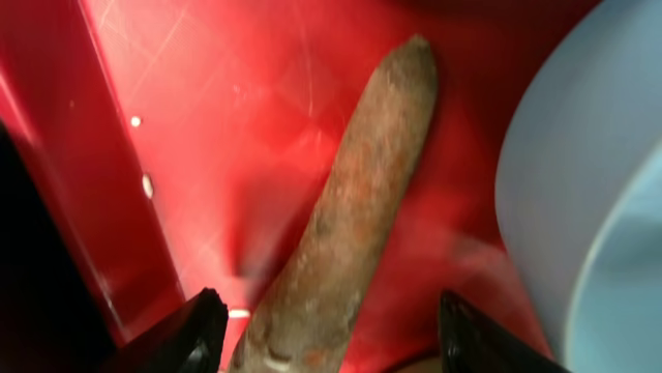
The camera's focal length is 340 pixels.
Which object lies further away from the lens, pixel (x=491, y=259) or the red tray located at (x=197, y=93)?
Pixel (x=491, y=259) sits farther back.

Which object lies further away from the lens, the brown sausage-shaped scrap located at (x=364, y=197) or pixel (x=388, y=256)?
Pixel (x=388, y=256) sits farther back.

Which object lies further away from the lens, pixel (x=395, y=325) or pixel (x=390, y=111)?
Pixel (x=395, y=325) sits farther back.

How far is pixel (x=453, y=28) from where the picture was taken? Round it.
Looks like 8 cm.

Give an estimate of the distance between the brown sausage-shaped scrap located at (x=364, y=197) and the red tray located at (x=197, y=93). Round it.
Roughly 5 cm.

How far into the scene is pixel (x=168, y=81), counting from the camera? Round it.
The depth is 8 cm.

